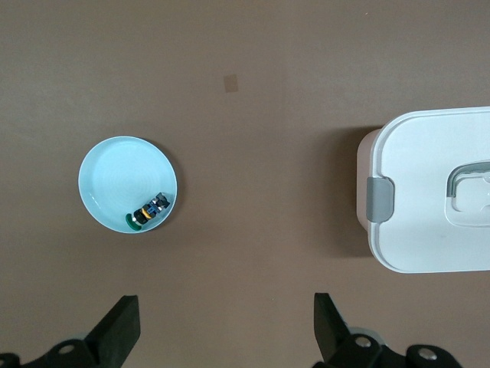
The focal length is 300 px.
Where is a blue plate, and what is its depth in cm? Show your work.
Position in the image: (125, 170)
Edge pixels: (79, 185), (176, 185)
Span in the image = 176 - 79 = 97 px
Physical span ≈ 18.5 cm
Distance = focal length · physical span / span in the image = 300 · 18.5 / 97 = 57.2 cm
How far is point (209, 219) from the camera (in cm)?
58.3
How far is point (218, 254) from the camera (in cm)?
59.5
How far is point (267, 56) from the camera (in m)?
0.528
